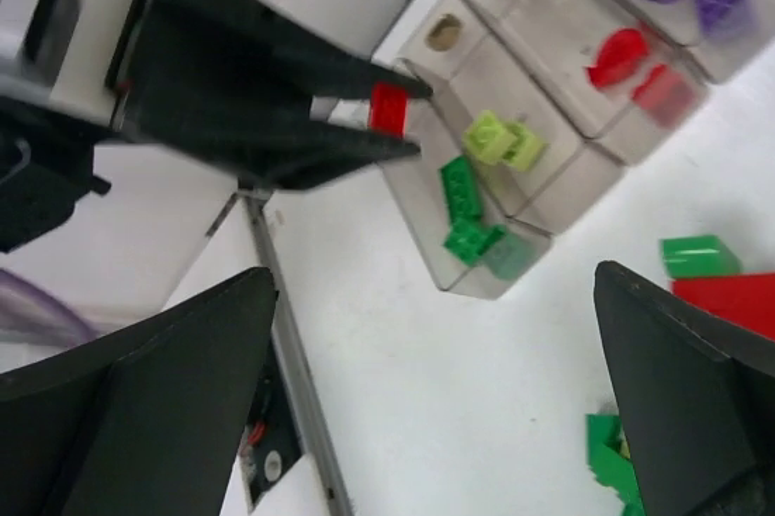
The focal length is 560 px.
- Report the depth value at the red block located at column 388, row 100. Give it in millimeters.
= 274
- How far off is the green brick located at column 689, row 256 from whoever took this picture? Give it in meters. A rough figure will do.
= 0.32
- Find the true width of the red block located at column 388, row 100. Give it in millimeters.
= 17
